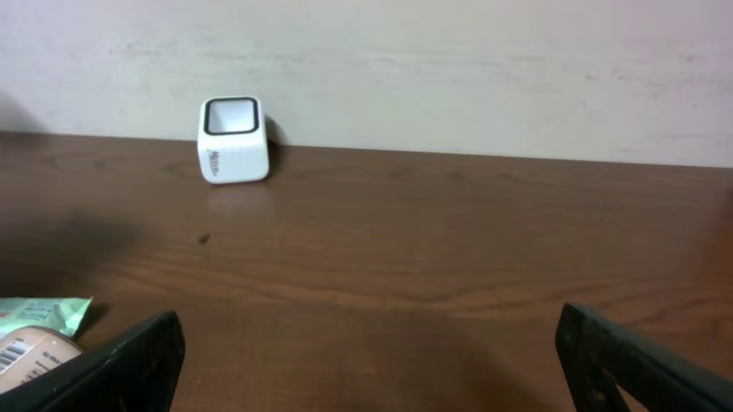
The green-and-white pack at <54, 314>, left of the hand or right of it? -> Easy: left.
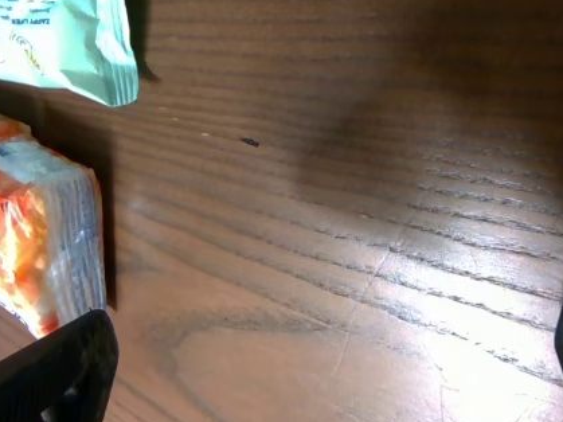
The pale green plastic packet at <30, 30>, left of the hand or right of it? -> Easy: left.
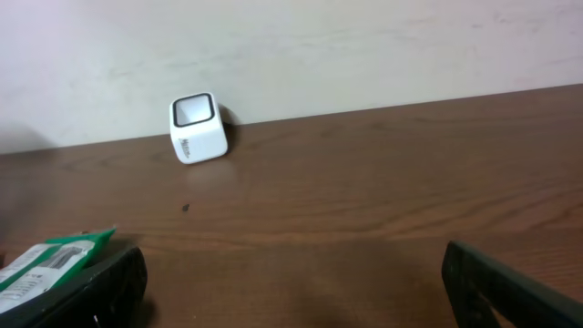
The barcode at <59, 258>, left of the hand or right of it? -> Easy: left.
